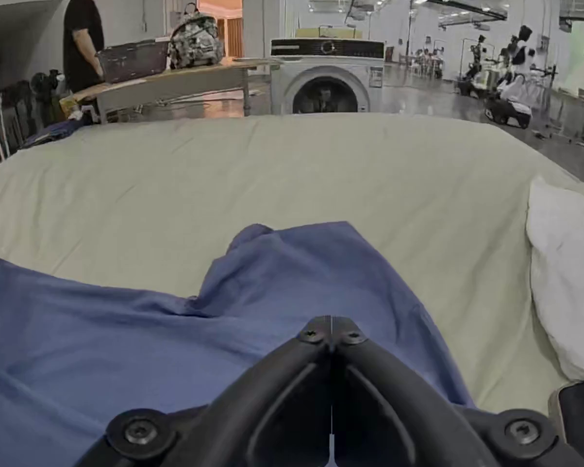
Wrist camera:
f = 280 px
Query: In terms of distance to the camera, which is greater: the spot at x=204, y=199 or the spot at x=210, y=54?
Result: The spot at x=210, y=54 sits farther back.
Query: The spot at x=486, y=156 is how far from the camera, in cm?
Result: Estimated at 53.5 cm.
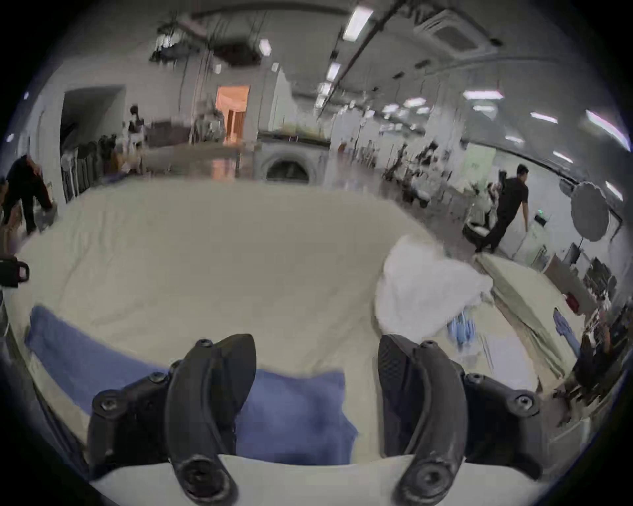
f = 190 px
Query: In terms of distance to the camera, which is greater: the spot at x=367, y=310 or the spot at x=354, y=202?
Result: The spot at x=354, y=202 sits farther back.
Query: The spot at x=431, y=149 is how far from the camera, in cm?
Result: Estimated at 322.3 cm.
